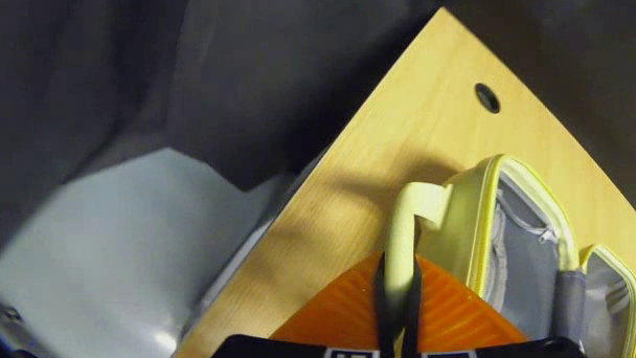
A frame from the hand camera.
**Question:** In this picture, how far from the camera is the spot at 436,328 in centimeters?
**Answer:** 9.5

**Question:** Is the spot at 439,310 less than 4.5 centimetres from the camera?
**Answer:** Nope.

**Question:** Along the viewing direction, how far away is the spot at 293,333 in centimeters?
**Answer:** 9.9

